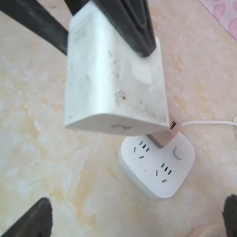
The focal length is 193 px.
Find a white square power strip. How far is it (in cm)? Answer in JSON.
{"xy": [156, 167], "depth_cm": 26.6}
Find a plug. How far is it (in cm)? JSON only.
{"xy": [115, 80], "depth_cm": 8.4}
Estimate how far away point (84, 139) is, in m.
0.287
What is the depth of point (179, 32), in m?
0.490
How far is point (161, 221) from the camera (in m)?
0.262
